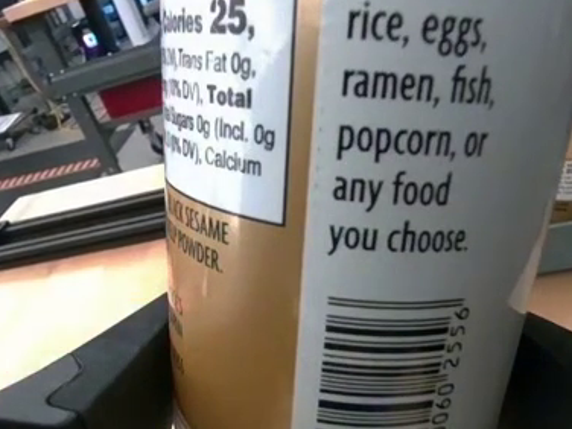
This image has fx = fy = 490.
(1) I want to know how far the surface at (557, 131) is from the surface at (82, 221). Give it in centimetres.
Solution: 59.0
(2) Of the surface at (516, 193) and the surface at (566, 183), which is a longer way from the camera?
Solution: surface at (566, 183)
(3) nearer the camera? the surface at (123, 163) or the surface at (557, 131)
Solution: surface at (557, 131)
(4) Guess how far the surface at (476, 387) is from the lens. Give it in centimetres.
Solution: 6.8
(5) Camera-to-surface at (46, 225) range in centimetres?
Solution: 59.1
